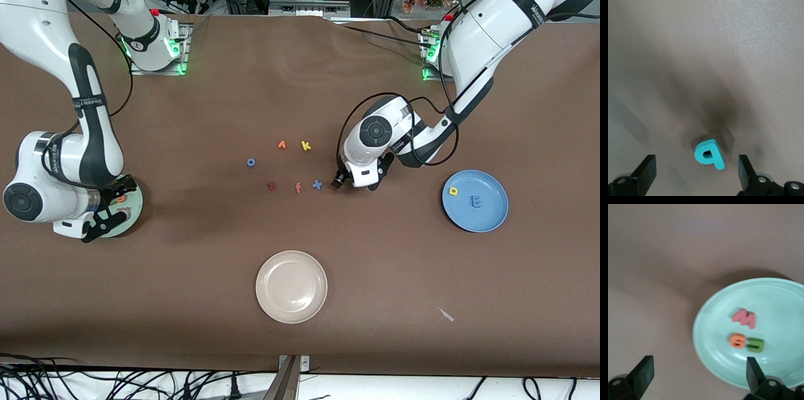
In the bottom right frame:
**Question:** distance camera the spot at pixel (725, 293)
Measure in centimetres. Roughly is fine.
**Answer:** 21 cm

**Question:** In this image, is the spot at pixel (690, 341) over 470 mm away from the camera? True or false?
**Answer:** False

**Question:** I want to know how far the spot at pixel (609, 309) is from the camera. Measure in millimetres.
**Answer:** 283 mm

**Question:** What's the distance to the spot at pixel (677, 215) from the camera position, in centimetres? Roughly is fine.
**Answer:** 20 cm

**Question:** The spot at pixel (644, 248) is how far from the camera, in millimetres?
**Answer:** 223 mm

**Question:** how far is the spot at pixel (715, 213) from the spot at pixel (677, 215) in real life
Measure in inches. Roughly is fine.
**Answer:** 2 in

